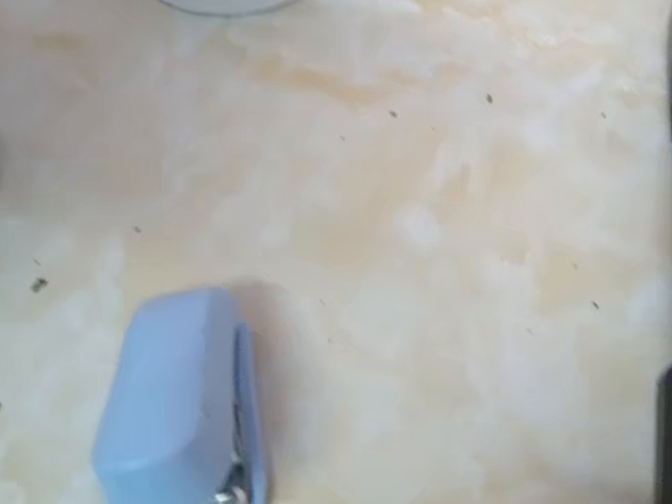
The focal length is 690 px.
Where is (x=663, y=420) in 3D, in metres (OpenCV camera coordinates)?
(0.087, 0.043, 0.168)

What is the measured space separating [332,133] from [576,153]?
84 millimetres

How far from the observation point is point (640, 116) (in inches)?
8.68

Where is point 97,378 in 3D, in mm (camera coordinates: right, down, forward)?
(-63, 35, 227)

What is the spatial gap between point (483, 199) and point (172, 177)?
0.339 feet

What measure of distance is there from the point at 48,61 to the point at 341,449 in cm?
18.1

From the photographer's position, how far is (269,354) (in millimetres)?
216

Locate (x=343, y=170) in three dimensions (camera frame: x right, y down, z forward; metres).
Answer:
(0.005, -0.025, 0.241)

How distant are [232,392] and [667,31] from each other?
0.189 meters

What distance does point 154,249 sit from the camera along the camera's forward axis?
24.4 cm

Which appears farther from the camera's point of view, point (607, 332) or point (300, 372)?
point (300, 372)

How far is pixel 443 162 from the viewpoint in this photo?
232mm

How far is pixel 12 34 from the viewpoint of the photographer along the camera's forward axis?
30.7cm

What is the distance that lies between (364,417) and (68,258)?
0.359 feet

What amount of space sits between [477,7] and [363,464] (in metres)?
0.164

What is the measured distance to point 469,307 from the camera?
0.672ft

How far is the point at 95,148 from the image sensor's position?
10.64 inches

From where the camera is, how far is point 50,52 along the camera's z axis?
0.298 metres

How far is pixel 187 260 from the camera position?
239mm
